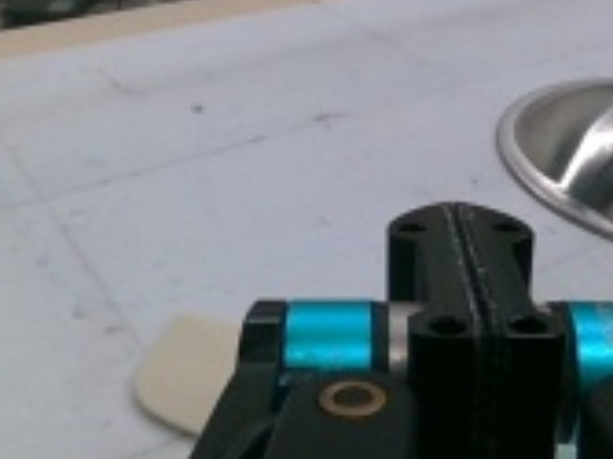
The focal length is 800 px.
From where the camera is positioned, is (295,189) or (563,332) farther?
(295,189)

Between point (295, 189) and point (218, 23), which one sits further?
point (218, 23)

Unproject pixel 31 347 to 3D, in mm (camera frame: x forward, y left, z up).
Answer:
(234, 78, -33)

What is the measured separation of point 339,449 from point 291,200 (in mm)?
237

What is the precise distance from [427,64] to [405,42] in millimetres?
30

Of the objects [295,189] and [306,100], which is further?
[306,100]

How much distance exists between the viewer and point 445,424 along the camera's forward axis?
0.077 metres

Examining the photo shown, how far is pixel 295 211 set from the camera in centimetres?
29.3

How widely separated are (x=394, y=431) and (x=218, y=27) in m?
0.397

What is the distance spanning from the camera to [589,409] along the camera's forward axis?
0.224 feet

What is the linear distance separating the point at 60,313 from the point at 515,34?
0.997ft

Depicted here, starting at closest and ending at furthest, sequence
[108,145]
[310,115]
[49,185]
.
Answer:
1. [49,185]
2. [108,145]
3. [310,115]

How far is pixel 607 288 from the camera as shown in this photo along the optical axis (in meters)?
0.258

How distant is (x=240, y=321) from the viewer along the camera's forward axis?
0.802 feet

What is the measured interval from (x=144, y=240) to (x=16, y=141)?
0.090 m

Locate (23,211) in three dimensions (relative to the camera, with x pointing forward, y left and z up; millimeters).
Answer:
(291, 99, 7)

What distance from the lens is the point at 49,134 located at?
1.107 ft

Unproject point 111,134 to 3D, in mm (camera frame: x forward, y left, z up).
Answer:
(339, 80, 40)

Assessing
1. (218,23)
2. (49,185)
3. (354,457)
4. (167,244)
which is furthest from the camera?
(218,23)

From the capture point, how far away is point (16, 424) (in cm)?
21.1

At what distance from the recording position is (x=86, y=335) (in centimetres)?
23.8

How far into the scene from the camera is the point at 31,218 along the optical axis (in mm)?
288
